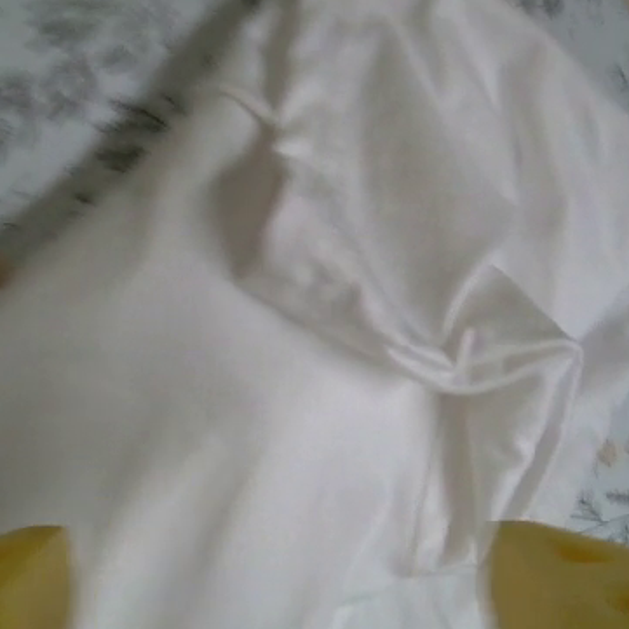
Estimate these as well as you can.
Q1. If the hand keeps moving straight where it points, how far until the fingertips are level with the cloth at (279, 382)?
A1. 7.5 centimeters

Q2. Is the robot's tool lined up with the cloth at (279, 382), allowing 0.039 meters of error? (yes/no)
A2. Yes

